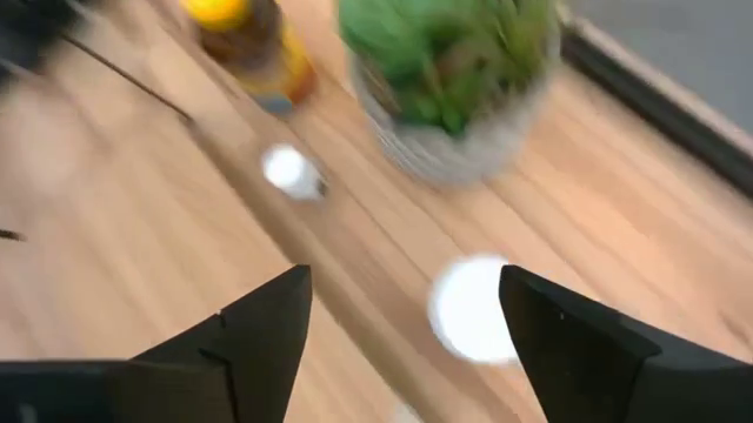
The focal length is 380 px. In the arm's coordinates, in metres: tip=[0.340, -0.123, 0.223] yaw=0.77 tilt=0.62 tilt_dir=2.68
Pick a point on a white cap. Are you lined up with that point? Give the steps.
White cap: pixel (466, 316)
Spot straight below the gripper: (438, 289)
Gap right in the picture ≈ 0.014 m
Gap up in the picture ≈ -0.014 m
Picture right, in the arm's axes = (cos(yaw), sin(yaw)) = (cos(0.77), sin(0.77)) = (0.718, 0.696)
Picture up, in the arm's axes = (-sin(yaw), cos(yaw)) = (-0.696, 0.718)
Move = gap right × picture right + gap up × picture up = 0.014 × (0.718, 0.696) + (-0.014) × (-0.696, 0.718) = (0.020, 0.000) m
Goal = tip + move = (0.340, -0.123) + (0.020, 0.000) = (0.360, -0.123) m
Length of the move = √(0.020² + 0.000²) = 0.02000 m
Lined up (within 0.02 m)? 0.02000 ≥ 0.02, so no
